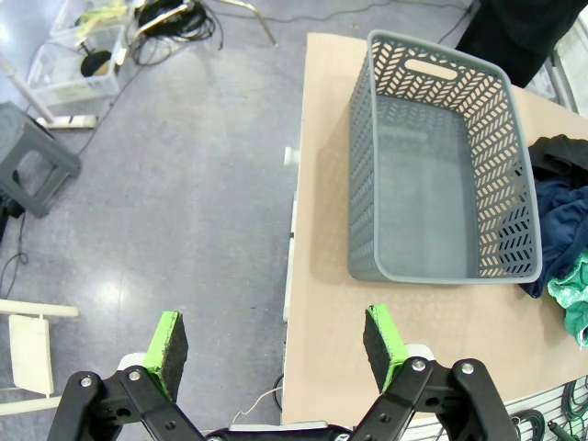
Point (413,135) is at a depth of 1.5 ft.
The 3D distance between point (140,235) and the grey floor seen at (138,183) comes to 0.7 ft.
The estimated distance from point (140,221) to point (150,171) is 0.7 ft.
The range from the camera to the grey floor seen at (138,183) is 4.3 ft.
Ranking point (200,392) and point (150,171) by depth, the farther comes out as point (150,171).
